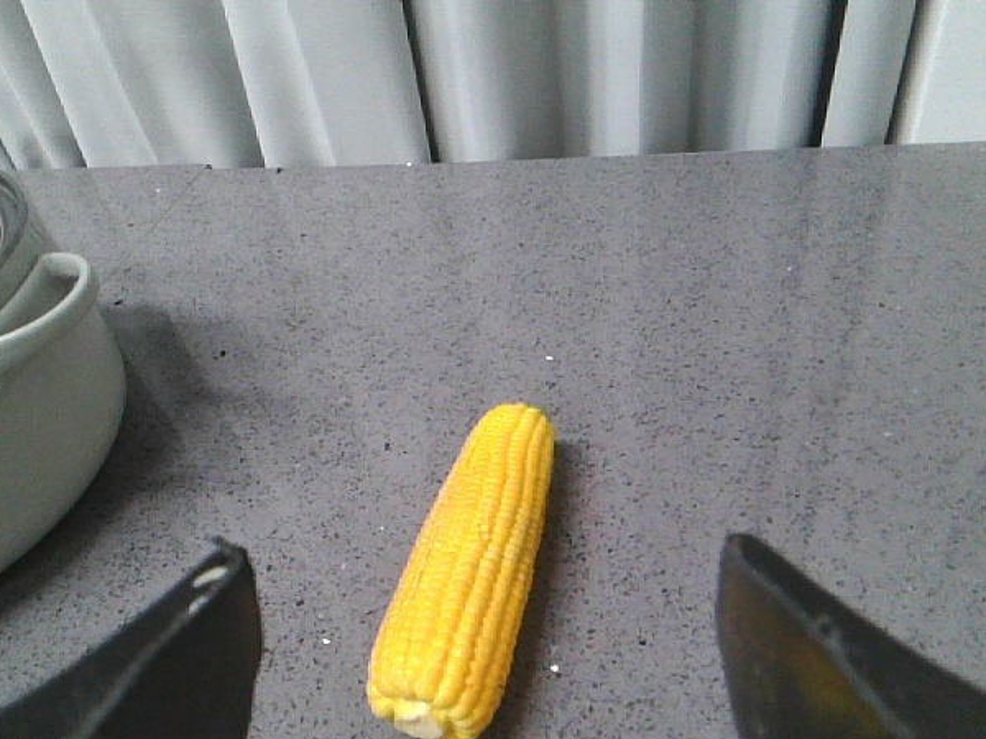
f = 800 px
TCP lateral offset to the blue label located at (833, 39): not in the image
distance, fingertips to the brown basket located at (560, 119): no brown basket visible
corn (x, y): (467, 567)
